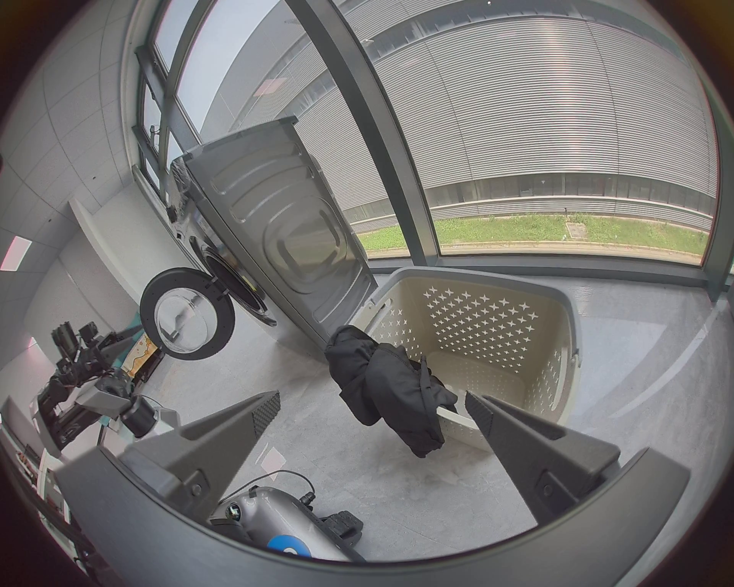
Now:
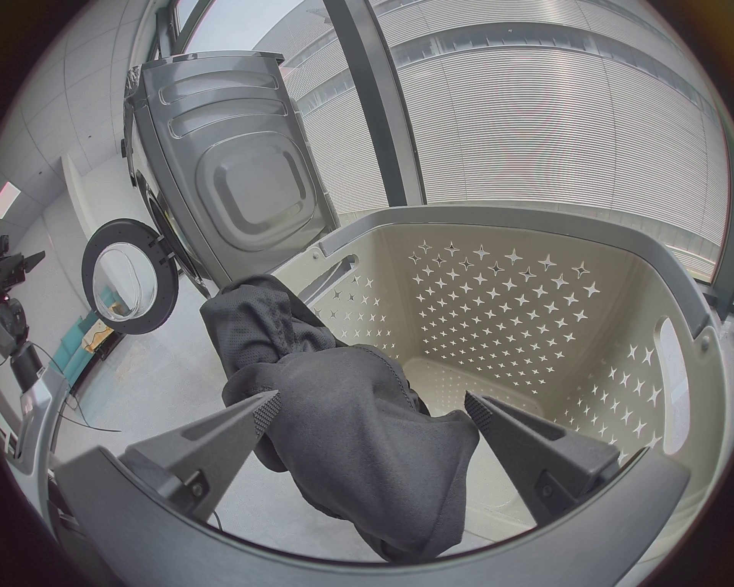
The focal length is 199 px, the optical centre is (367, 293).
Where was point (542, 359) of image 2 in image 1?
[514, 351]
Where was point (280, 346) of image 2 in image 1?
[370, 362]
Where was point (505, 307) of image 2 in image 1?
[485, 322]
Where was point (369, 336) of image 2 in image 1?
[402, 343]
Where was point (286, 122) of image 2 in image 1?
[314, 183]
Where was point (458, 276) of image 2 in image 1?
[454, 306]
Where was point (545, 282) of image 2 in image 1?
[505, 311]
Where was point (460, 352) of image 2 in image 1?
[464, 347]
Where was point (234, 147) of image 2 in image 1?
[284, 218]
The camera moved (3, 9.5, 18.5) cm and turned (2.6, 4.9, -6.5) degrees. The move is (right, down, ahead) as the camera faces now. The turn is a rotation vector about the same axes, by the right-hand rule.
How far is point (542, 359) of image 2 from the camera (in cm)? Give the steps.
In image 1: (514, 351)
Lens distortion: too large to triangulate
Estimated depth ~ 23.7 cm
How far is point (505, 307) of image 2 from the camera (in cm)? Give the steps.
In image 1: (485, 322)
Lens distortion: too large to triangulate
Estimated depth ~ 24.3 cm
